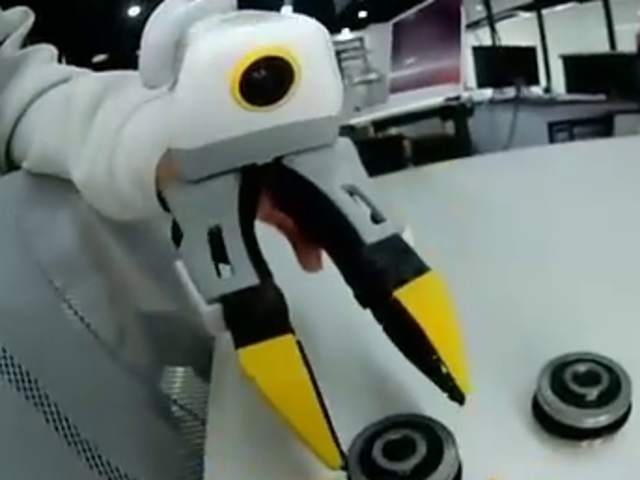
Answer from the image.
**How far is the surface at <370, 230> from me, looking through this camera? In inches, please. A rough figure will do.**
6 in

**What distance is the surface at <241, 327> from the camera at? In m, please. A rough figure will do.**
0.13 m

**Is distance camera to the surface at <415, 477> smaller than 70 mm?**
no

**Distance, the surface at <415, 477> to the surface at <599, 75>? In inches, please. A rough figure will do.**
134 in

